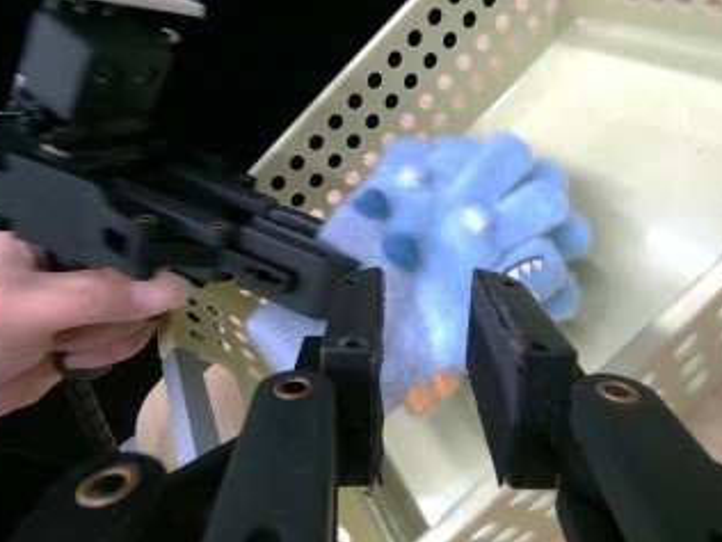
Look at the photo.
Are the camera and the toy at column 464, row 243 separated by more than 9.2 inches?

no

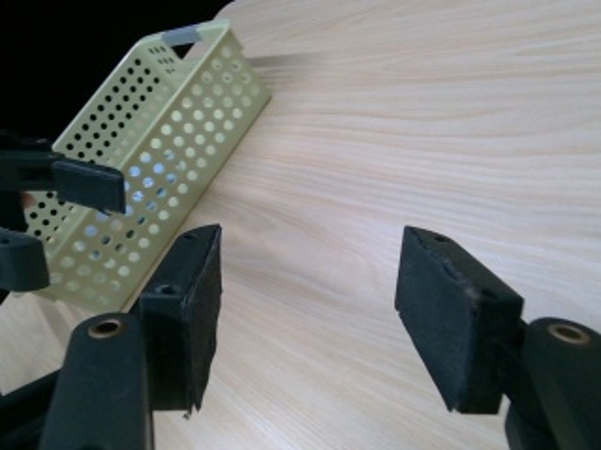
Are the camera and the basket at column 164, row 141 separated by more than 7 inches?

yes

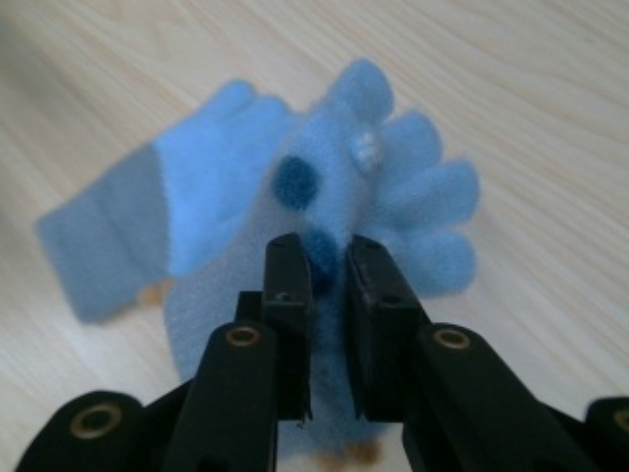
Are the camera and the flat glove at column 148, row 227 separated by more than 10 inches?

no

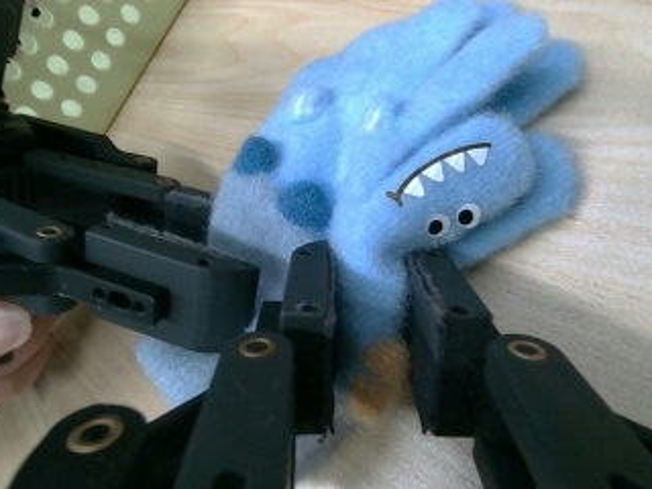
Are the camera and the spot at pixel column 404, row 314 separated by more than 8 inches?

no

